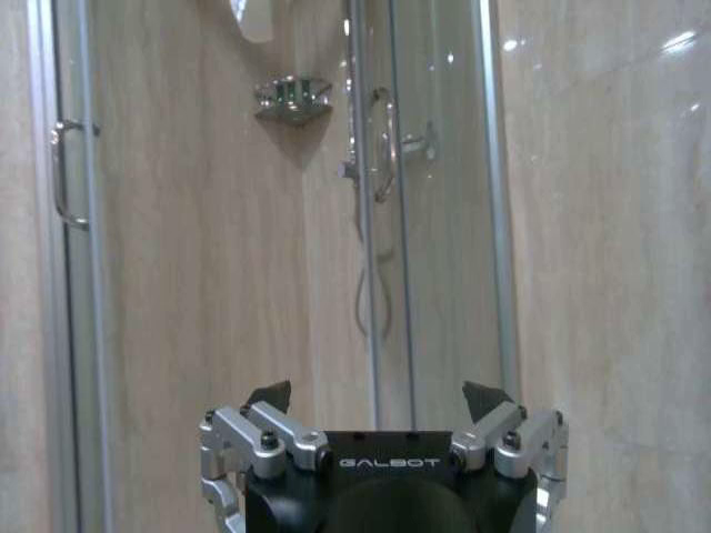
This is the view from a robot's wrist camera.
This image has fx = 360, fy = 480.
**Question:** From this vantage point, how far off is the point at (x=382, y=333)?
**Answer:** 1199 millimetres

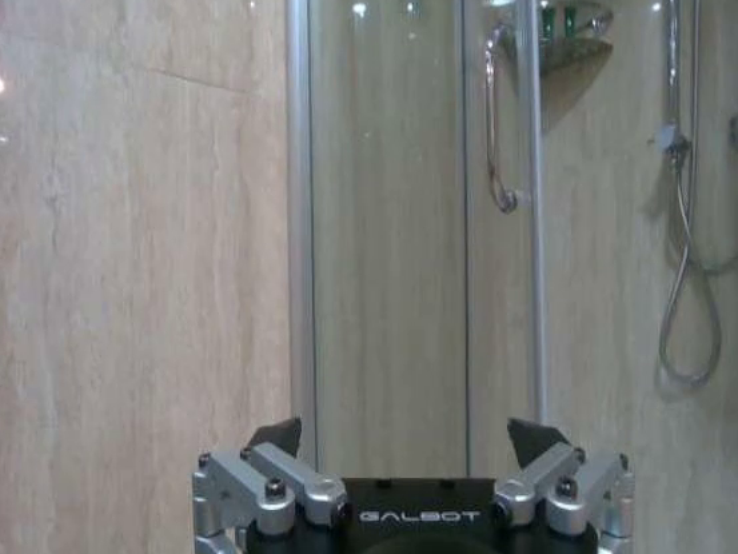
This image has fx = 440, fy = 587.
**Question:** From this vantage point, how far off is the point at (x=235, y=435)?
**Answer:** 729 millimetres

